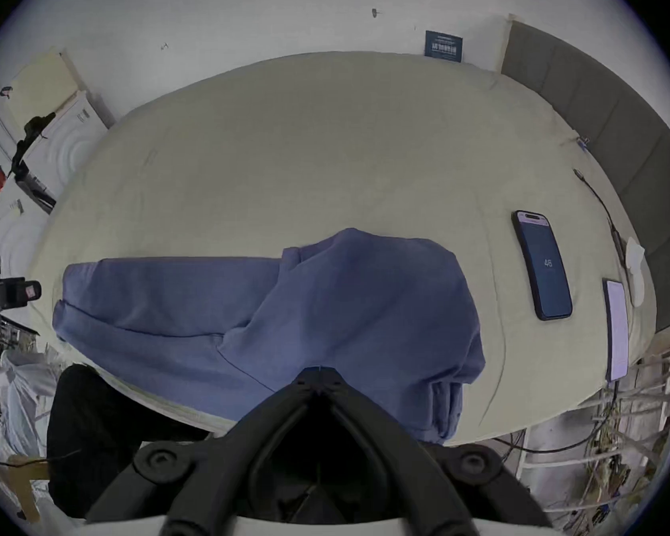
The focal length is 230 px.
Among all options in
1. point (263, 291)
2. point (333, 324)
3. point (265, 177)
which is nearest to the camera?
point (333, 324)

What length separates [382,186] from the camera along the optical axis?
0.271 metres

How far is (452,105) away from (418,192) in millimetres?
304

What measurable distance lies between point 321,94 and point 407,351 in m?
0.508

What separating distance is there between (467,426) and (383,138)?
1.269 ft

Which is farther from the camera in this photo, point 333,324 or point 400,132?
point 400,132

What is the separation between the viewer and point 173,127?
42.8cm

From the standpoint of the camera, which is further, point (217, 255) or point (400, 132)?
point (400, 132)

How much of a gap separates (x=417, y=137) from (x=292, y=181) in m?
0.212

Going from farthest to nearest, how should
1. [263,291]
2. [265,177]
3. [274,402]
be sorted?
[265,177]
[263,291]
[274,402]

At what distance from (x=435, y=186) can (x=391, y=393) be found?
0.814ft

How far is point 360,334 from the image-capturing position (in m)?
0.167

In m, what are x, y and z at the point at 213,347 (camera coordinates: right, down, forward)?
(-0.115, 0.076, 0.187)

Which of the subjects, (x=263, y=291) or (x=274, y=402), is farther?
(x=263, y=291)

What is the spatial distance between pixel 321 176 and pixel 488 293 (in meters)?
0.248

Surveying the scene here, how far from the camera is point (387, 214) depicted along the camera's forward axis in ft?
0.833

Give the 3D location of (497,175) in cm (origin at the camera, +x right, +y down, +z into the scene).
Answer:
(24.9, -14.0, 27.1)

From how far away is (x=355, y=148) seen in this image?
30.5cm

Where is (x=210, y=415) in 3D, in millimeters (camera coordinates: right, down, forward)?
(-117, 142, 164)

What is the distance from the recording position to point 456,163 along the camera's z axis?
0.283 m

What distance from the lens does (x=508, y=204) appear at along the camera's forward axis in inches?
9.87

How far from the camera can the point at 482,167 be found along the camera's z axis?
0.912ft

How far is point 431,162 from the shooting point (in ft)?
0.934
